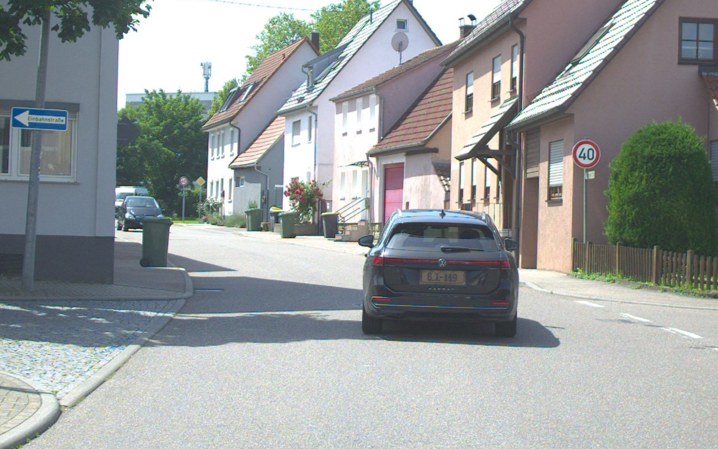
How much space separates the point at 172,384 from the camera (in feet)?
47.0

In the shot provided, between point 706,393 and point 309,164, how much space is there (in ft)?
205

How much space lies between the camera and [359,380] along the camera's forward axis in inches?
572

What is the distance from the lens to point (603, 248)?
110 ft

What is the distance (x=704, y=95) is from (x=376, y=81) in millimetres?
38102

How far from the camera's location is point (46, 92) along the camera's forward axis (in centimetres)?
2537

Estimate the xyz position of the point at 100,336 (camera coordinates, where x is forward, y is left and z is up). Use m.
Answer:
(18.23, 2.90, -1.24)

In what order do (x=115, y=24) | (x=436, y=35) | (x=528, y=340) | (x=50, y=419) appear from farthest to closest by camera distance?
(x=436, y=35), (x=115, y=24), (x=528, y=340), (x=50, y=419)

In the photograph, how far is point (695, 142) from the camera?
3241cm

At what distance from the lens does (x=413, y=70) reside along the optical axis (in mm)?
63476

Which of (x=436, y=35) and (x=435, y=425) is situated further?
(x=436, y=35)

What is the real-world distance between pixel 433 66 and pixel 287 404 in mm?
50015

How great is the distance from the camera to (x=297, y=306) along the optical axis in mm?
23766

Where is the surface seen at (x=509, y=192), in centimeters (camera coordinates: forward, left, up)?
(4328, -401, 84)

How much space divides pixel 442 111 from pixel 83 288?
3555cm

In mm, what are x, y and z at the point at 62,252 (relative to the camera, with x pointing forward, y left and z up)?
(25469, 4652, -434)

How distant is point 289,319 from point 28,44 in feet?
17.2

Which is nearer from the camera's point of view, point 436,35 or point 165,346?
point 165,346

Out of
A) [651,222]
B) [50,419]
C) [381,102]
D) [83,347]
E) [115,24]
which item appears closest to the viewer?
[50,419]

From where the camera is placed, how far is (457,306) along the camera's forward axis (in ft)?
57.7

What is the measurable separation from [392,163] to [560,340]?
4330 centimetres

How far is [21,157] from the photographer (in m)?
29.4

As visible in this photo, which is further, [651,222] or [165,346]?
[651,222]
